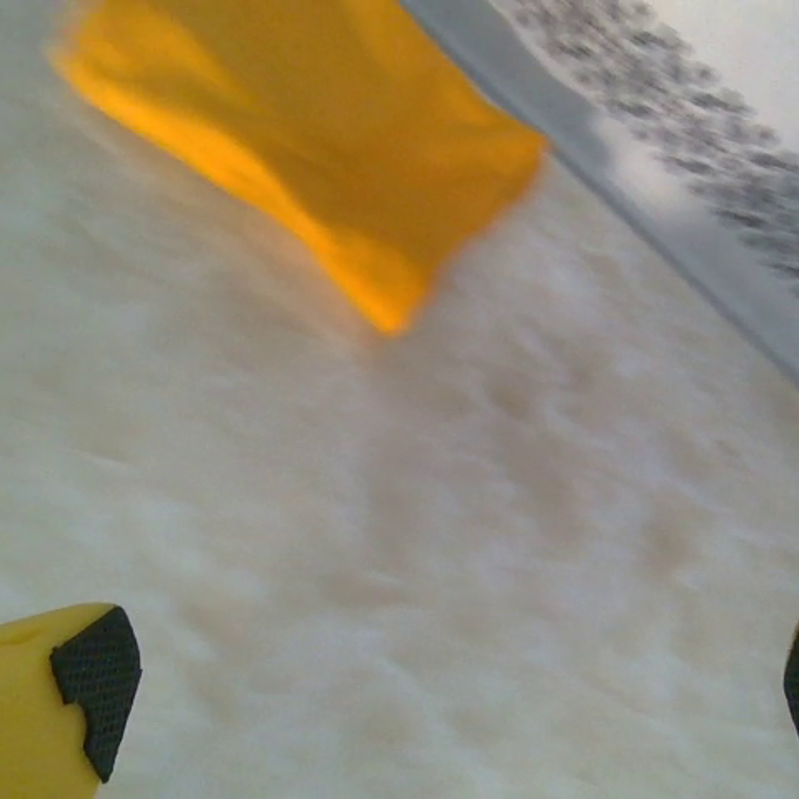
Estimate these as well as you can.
> Tell me how far the end effector's fingertips are from the orange cloth @ (320, 109).
approx. 31.8 cm
